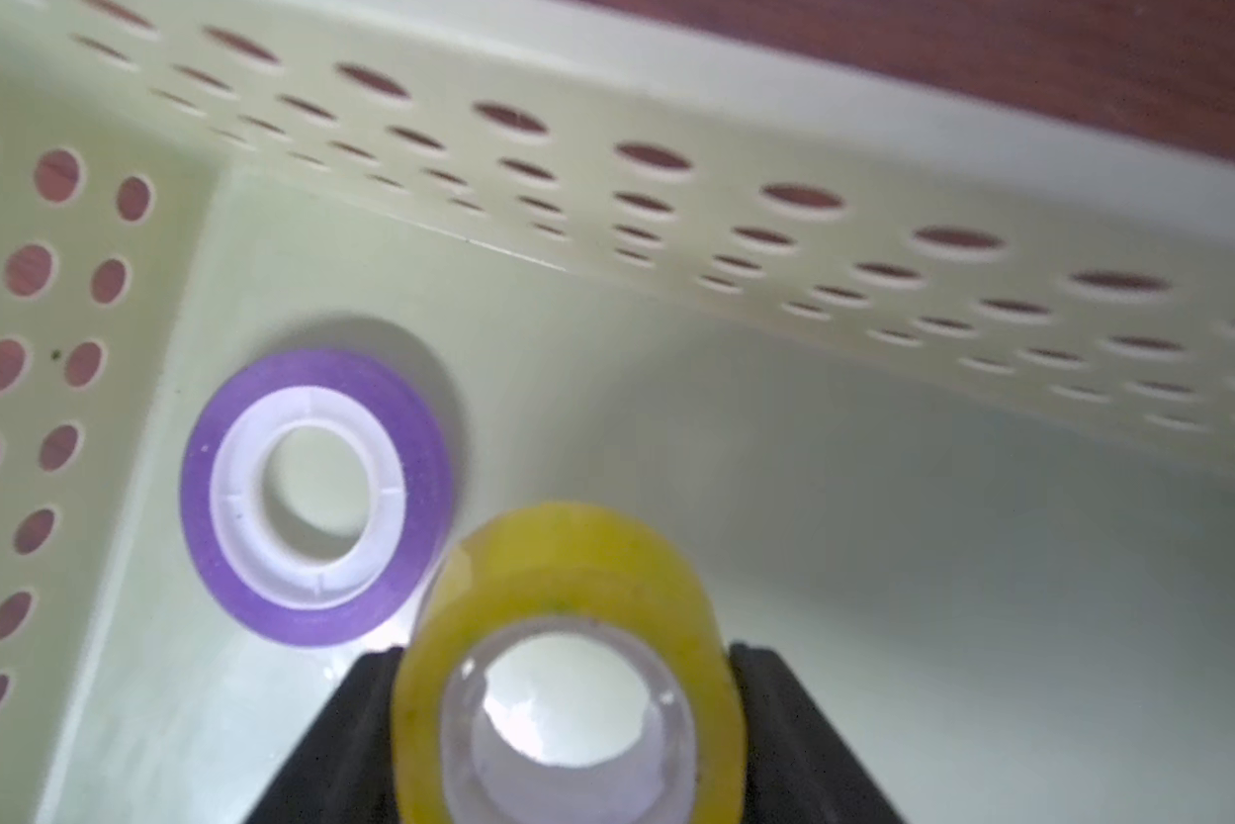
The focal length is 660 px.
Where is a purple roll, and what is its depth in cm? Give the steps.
Pixel: (302, 600)
Opposite edges: (181, 504), (453, 491)
Span in pixels = sqrt((453 - 181)^2 + (504 - 491)^2) = 272 px
Real span: about 5.6 cm
Distance from the camera = focal length * real span / span in pixels = 660 * 5.6 / 272 = 13.6 cm
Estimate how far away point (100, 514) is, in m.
0.14
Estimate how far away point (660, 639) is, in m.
0.08
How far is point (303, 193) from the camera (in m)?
0.14
